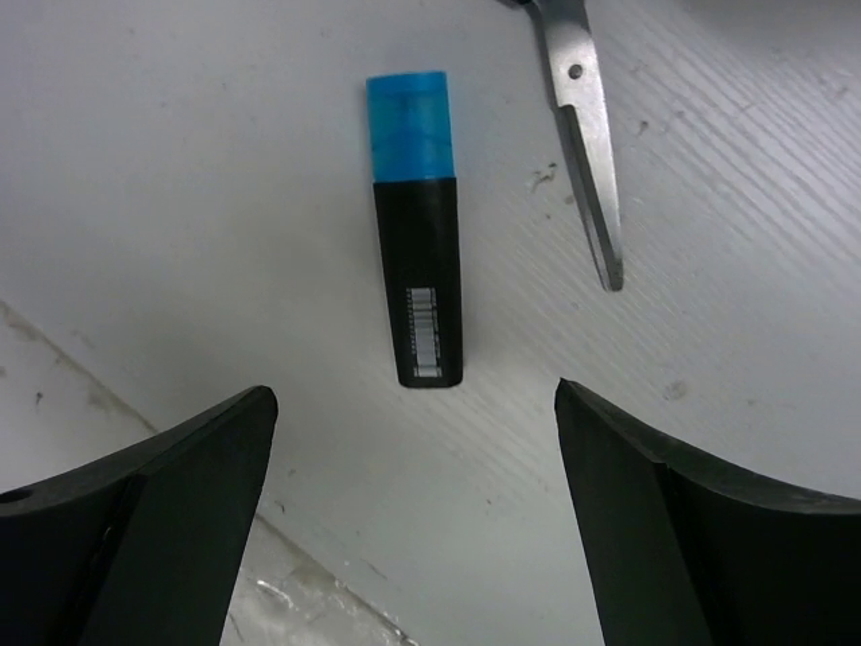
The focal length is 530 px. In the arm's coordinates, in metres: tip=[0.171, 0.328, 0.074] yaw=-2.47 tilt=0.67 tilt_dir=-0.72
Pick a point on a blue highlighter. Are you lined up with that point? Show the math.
Blue highlighter: at (408, 104)
Going straight down, the gripper lands at: (433, 358)
Offset right in the image ≈ -0.006 m
Offset up in the image ≈ 0.083 m
Image right, in the arm's axes = (cos(yaw), sin(yaw)) = (cos(-2.47), sin(-2.47)) = (-0.783, -0.622)
Image up, in the arm's axes = (-sin(yaw), cos(yaw)) = (0.622, -0.783)
Move = offset right · image right + offset up · image up = -0.006 · (-0.783, -0.622) + 0.083 · (0.622, -0.783) = (0.056, -0.061) m
Target = tip + move = (0.171, 0.328) + (0.056, -0.061) = (0.227, 0.267) m
Distance to move = √(0.056² + (-0.061)²) = 0.083 m
Lined up (within 0.02 m)? 0.083 ≥ 0.02, so no
